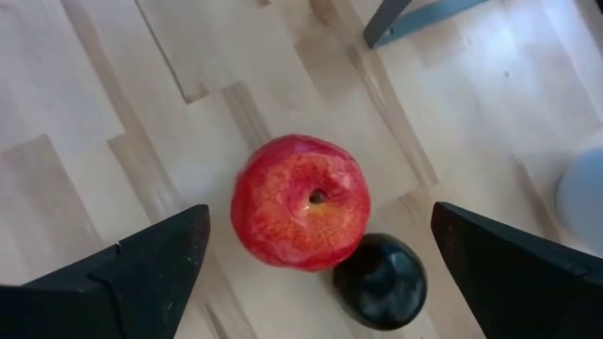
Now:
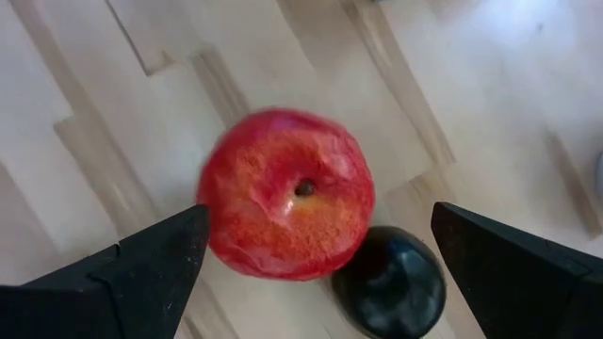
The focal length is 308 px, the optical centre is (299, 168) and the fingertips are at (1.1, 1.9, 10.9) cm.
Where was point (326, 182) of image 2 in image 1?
[334, 192]
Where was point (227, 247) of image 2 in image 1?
[257, 240]
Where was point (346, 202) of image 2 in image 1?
[349, 209]
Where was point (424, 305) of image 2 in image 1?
[409, 298]
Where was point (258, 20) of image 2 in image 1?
[279, 60]
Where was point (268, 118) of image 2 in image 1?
[291, 142]
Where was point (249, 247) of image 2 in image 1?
[274, 240]
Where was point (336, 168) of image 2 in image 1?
[342, 182]
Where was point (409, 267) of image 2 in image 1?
[397, 266]
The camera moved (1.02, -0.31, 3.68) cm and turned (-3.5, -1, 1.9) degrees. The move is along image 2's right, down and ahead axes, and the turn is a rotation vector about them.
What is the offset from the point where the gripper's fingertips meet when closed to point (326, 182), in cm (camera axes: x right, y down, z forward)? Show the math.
Match in image 1: (334, 192)
Lens distortion: small
With the camera's turn undone = (334, 192) rotated by (3.5, 1, -1.9) degrees = (340, 172)
Parallax in x = 340 - 326 = 14 px
Pixels from centre = 340 - 299 = 41 px
Depth = (focal length * move right - pixels from centre * move ahead) / parallax = (308 * 1.02 - 41 * 3.68) / 14 = (314.16 - 150.88) / 14 = 163.28 / 14 = 11.7 cm
Right of the camera = (x - centre x) * depth / focal length = (326 - 299) * 11.7 / 308 = 1.0 cm
Down from the camera = (y - centre y) * depth / focal length = (182 - 168) * 11.7 / 308 = 0.5 cm
Offset = (right, down, depth) - fingertips = (1.0, 0.5, 11.7) - (1.1, 1.9, 10.9) = (-0.1, -1.4, 0.8) cm
Is that point where the fingertips would close? maybe
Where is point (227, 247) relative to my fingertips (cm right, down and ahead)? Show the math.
Match in image 1: (257, 240)
Lens distortion: small
With the camera's turn undone = (257, 240) rotated by (3.5, 1, -1.9) degrees = (265, 222)
Parallax in x = 265 - 227 = 38 px
Pixels from centre = 265 - 299 = -34 px
Depth = (focal length * move right - pixels from centre * move ahead) / parallax = (308 * 1.02 - (-34) * 3.68) / 38 = (314.16 - (-125.12)) / 38 = 439.28 / 38 = 11.6 cm
Right of the camera = (x - centre x) * depth / focal length = (227 - 299) * 11.6 / 308 = -2.7 cm
Down from the camera = (y - centre y) * depth / focal length = (247 - 168) * 11.6 / 308 = 3.0 cm
Offset = (right, down, depth) - fingertips = (-2.7, 3.0, 11.6) - (1.1, 1.9, 10.9) = (-3.8, 1.1, 0.7) cm
Is that point where the fingertips would close? maybe
